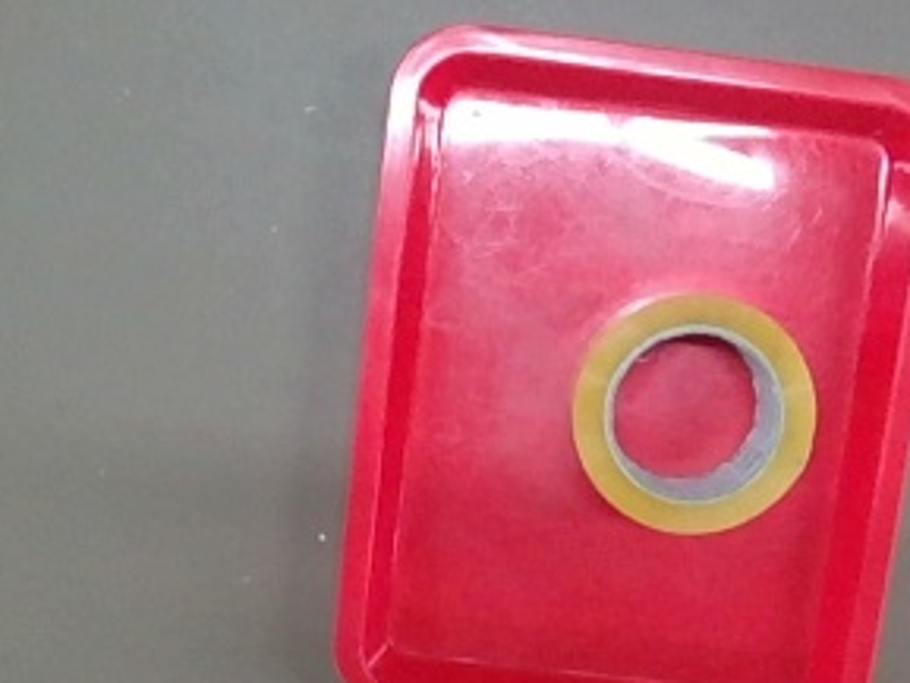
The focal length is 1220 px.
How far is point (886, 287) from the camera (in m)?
0.589
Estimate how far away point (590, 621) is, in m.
0.626
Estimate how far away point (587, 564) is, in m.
0.622
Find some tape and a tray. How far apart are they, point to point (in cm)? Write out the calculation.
Tape: at (593, 420), depth ≈ 56.5 cm
Tray: at (508, 316), depth ≈ 60.2 cm
Difference across the image ≈ 6.5 cm
Depth difference = 60.2 - 56.5 = 3.7 cm
Distance = sqrt(difference across the image^2 + depth difference^2) = sqrt(6.5^2 + 3.7^2) = 7.5 cm
